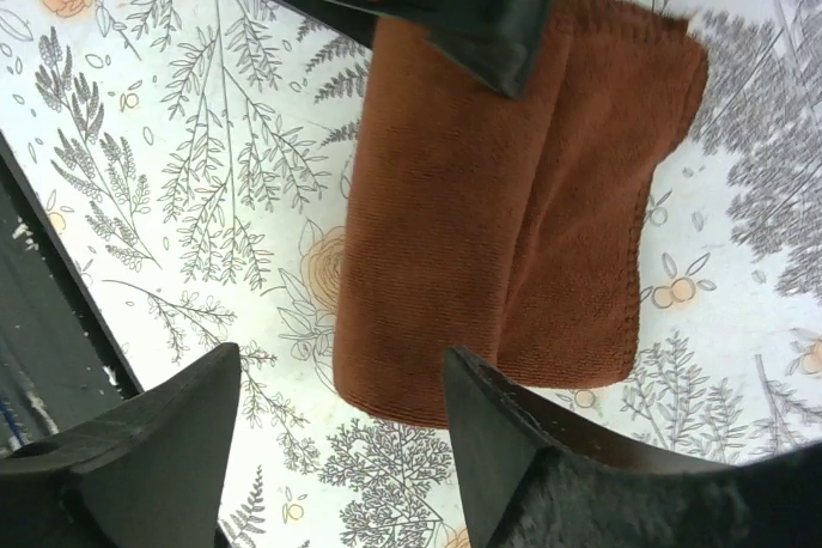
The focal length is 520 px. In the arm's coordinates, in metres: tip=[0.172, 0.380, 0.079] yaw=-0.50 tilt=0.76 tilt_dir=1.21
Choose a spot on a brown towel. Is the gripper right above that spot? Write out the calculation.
Brown towel: at (498, 196)
Spot straight below the gripper: (351, 335)
Offset right in the image ≈ 0.047 m
Offset up in the image ≈ 0.046 m
Image right, in the arm's axes = (cos(yaw), sin(yaw)) = (cos(-0.50), sin(-0.50)) = (0.878, -0.479)
Image up, in the arm's axes = (-sin(yaw), cos(yaw)) = (0.479, 0.878)
Move = offset right · image right + offset up · image up = 0.047 · (0.878, -0.479) + 0.046 · (0.479, 0.878) = (0.063, 0.018) m
Target = tip + move = (0.172, 0.380) + (0.063, 0.018) = (0.235, 0.398) m
Length of the move = √(0.063² + 0.018²) = 0.066 m
Lined up (within 0.02 m)? 0.066 ≥ 0.02, so no
